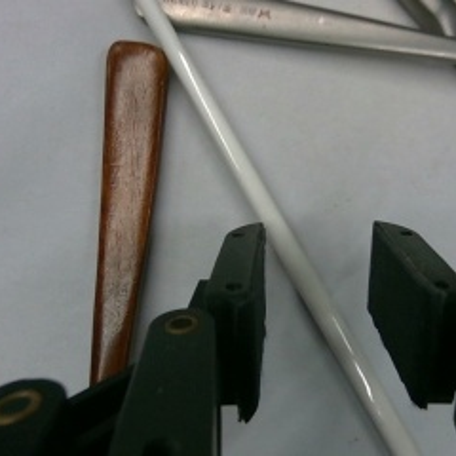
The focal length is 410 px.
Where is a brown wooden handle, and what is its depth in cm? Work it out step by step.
Location: (135, 63)
Edges: (101, 212), (150, 214)
Size in the image = √((150 − 101)² + (214 − 212)²) = 49 px
Real size ≈ 1.3 cm
Distance = focal length × real size ÷ size in the image = 410 × 1.3 ÷ 49 = 10.9 cm
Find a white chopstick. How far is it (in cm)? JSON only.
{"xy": [350, 356], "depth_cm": 12.3}
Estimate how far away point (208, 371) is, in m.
0.057
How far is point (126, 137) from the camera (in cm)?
11.0
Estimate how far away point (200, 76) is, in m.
0.118
